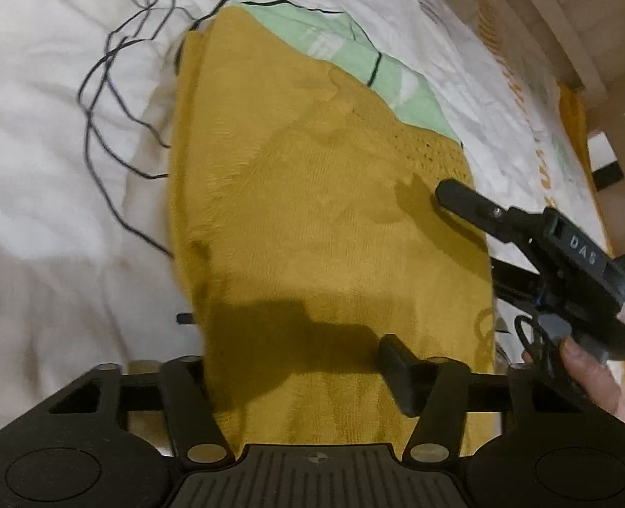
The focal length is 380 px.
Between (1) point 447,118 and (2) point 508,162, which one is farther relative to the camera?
(2) point 508,162

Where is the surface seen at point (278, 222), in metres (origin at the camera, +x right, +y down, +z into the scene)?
(-0.014, -0.013, 0.155)

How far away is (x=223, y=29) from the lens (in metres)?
0.160

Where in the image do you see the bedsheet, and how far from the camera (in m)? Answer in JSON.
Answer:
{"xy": [18, 121], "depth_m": 0.107}

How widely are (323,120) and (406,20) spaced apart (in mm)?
317

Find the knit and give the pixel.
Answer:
(322,232)

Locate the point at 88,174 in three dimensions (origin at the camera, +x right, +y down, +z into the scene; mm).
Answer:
(-86, -30, 124)

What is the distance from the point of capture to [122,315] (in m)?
0.117

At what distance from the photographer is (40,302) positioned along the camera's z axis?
99 mm

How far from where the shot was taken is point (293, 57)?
192 millimetres

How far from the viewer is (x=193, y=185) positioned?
14.0 centimetres

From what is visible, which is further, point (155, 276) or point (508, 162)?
point (508, 162)

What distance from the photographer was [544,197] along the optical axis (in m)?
0.476

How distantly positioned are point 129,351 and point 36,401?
3.8 centimetres

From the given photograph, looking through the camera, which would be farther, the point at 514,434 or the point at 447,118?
the point at 447,118

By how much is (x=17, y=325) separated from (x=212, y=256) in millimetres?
76

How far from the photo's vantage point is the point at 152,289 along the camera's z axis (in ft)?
0.421

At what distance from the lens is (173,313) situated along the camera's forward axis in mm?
131

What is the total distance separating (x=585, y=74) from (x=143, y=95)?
1.317 m
